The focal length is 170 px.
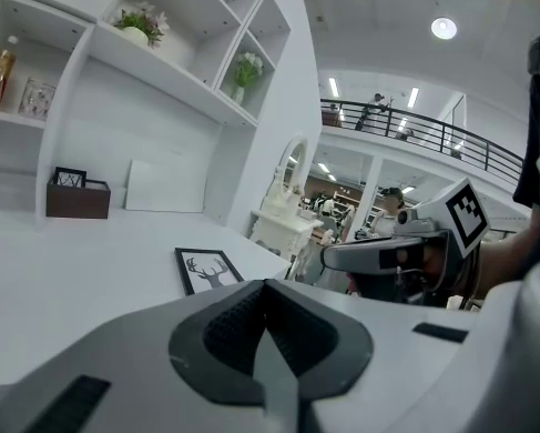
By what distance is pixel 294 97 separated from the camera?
1268 mm

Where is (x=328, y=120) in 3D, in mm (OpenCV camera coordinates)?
(1633, -2564, 3980)

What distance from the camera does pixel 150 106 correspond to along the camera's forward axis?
483mm

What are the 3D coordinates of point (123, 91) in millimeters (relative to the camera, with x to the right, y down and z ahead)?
(-527, -436, 375)

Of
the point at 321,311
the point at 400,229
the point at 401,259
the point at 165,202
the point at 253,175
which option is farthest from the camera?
the point at 253,175

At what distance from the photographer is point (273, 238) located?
136.6cm

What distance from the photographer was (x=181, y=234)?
557mm

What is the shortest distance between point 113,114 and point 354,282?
0.806 metres

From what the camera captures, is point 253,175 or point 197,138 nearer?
point 197,138

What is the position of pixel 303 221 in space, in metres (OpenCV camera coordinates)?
(0.330, 0.052, 1.658)

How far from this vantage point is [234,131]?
77.5 centimetres

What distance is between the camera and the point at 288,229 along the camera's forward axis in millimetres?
1297

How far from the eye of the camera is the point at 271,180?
1.498m

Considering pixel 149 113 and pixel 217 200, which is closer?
pixel 149 113

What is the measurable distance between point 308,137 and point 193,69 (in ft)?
5.338

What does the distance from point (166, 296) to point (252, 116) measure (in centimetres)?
77.0

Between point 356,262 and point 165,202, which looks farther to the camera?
point 165,202

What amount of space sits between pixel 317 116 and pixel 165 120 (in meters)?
1.921

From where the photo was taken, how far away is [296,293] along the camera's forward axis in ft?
0.303

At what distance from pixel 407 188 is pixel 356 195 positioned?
1.603 m

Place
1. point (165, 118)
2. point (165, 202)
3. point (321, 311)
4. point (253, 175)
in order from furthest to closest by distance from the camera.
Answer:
point (253, 175), point (165, 202), point (165, 118), point (321, 311)

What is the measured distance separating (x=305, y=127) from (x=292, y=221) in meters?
1.092

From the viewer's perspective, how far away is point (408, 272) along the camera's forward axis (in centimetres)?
14.8
